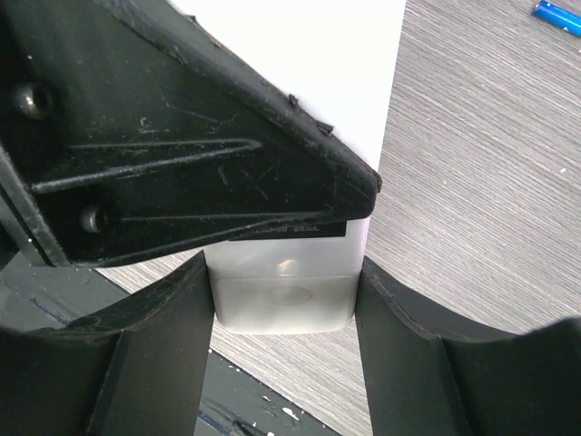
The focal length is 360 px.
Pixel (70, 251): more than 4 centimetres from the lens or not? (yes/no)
Yes.

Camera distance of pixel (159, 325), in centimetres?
It's about 8.0 centimetres away.

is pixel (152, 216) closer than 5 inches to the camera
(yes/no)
Yes.

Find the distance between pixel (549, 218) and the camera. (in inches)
Approximately 11.1 inches.

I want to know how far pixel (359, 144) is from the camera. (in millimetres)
96 millimetres from the camera.

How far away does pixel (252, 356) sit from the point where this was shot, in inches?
It's roughly 12.5 inches from the lens.

